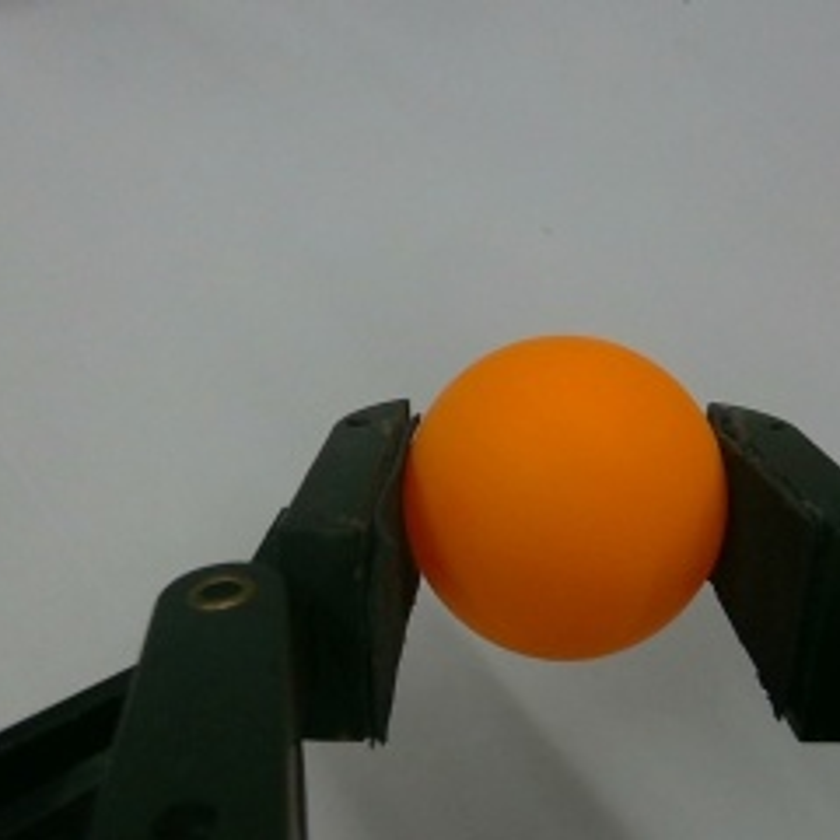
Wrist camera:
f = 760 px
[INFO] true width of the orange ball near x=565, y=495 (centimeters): 3.4
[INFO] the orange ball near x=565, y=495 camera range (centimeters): 7.3
